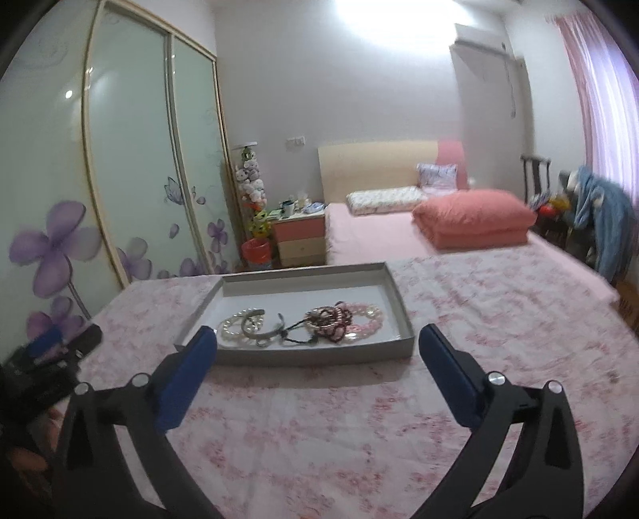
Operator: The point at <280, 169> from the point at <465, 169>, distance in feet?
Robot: 6.2 ft.
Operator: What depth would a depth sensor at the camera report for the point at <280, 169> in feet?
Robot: 7.4 ft.
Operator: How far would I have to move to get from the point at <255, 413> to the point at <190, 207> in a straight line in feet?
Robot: 5.4 ft.
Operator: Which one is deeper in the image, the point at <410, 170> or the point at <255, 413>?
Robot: The point at <410, 170>.
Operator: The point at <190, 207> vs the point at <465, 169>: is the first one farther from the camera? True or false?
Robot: False.
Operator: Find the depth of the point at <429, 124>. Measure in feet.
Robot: 6.6 ft.
